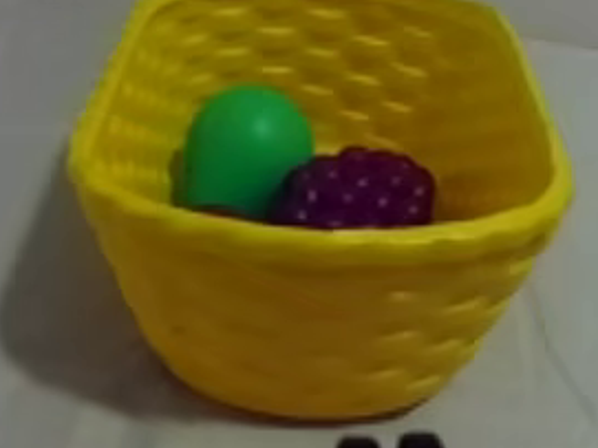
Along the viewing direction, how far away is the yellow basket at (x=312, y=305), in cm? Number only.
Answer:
28.6
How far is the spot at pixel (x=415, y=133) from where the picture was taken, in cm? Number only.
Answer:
46.9
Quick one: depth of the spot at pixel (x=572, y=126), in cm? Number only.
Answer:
55.5
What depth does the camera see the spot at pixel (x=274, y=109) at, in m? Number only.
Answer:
0.412
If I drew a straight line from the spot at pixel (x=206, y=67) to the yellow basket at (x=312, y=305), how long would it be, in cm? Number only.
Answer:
20.8
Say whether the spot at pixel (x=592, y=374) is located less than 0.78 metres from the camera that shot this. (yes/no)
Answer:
yes
